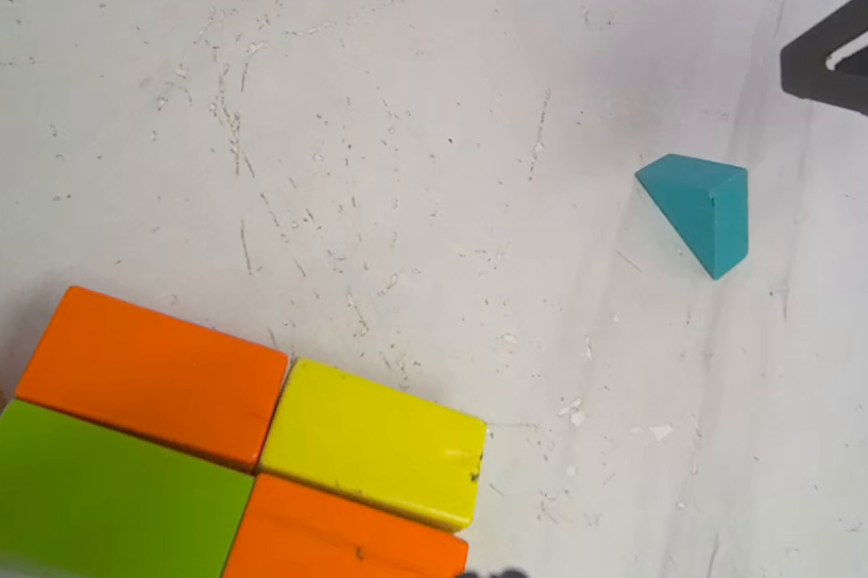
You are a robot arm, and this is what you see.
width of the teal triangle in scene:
3.8 cm
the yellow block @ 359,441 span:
5.9 cm
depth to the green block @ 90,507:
16.7 cm
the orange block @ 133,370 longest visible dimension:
5.9 cm
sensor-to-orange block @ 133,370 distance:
18.5 cm
